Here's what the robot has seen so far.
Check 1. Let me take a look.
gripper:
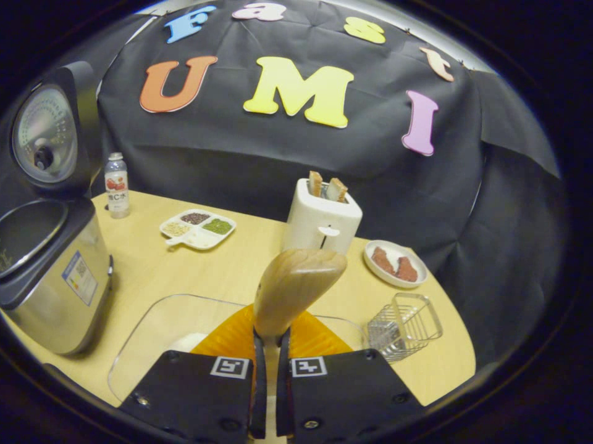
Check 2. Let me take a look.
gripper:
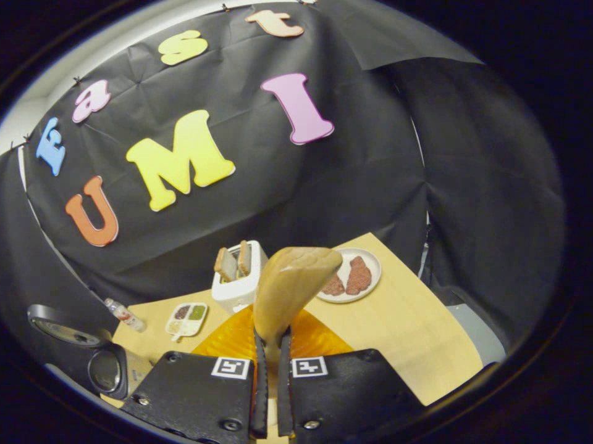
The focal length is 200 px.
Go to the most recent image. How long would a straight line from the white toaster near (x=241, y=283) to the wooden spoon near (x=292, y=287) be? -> 0.36 meters
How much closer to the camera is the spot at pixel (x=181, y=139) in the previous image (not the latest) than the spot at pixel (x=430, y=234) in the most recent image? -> 0.30 meters
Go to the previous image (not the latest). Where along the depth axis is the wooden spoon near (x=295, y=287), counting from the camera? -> 0.08 meters
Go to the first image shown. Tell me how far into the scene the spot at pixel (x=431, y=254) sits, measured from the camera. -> 0.84 meters
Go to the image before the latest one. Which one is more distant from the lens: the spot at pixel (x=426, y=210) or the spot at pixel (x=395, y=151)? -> the spot at pixel (x=426, y=210)
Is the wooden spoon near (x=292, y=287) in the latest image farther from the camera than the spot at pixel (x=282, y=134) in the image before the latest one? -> no
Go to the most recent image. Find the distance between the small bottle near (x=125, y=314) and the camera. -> 0.43 meters
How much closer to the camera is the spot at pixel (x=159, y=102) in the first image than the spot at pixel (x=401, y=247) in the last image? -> 0.44 meters
